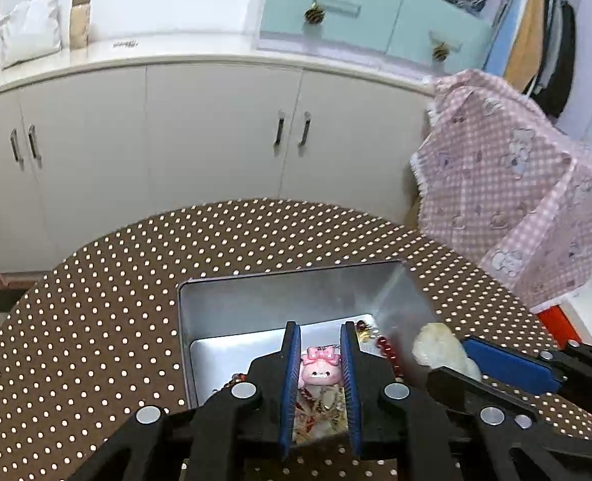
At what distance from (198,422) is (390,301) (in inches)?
6.85

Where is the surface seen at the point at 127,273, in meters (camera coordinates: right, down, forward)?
(-0.138, 0.025, 0.229)

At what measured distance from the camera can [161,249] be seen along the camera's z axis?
0.830ft

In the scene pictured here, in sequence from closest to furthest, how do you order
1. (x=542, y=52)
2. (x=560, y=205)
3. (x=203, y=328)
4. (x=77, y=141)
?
(x=203, y=328) < (x=560, y=205) < (x=77, y=141) < (x=542, y=52)

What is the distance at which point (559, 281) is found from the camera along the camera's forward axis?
0.77 meters

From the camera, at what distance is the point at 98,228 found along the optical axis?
0.82m

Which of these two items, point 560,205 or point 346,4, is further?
point 346,4

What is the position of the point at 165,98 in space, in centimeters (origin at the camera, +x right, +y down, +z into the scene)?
(-31.1, -33.3, 64.2)

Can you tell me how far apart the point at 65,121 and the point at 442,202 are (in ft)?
3.52

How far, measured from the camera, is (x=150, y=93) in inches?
24.49

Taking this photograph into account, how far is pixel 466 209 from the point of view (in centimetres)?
77.4

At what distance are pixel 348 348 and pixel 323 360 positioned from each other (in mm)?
22

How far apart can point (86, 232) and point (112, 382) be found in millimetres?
849

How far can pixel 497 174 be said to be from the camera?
0.67 meters

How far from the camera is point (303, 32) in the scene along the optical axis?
687mm

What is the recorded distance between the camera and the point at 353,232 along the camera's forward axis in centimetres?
31.4

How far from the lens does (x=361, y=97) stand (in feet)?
2.48

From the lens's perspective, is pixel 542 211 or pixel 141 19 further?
pixel 141 19

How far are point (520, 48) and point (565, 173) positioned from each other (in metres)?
0.55

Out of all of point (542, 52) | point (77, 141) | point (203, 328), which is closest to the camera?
point (203, 328)

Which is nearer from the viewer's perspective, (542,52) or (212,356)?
(212,356)

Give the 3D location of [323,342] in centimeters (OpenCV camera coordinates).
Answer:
(1.9, 7.2, 21.4)

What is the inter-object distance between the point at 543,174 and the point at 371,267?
25.17 inches
